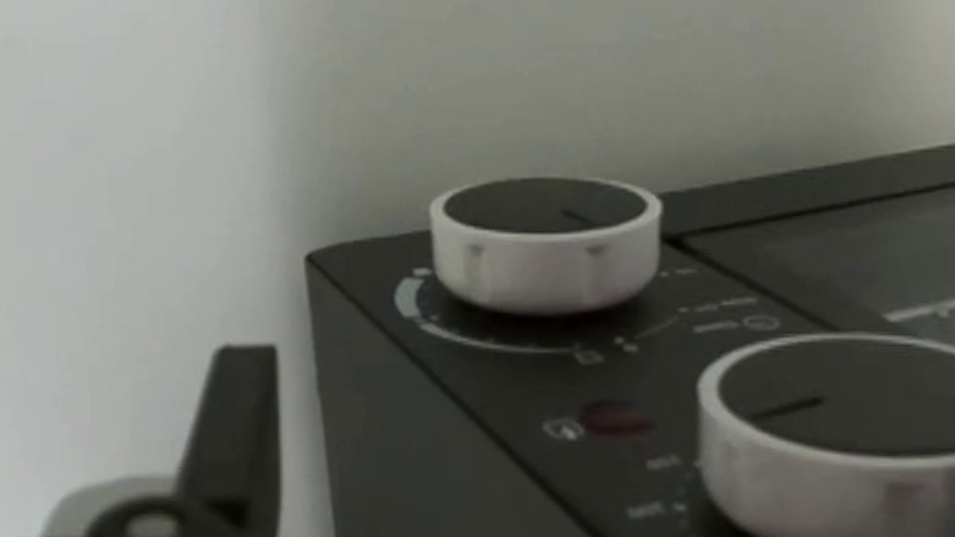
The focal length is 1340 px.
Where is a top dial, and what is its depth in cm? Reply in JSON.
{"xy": [541, 239], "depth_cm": 22.8}
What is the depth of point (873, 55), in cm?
35.4
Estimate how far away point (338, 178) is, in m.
0.31
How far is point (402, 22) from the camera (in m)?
0.31
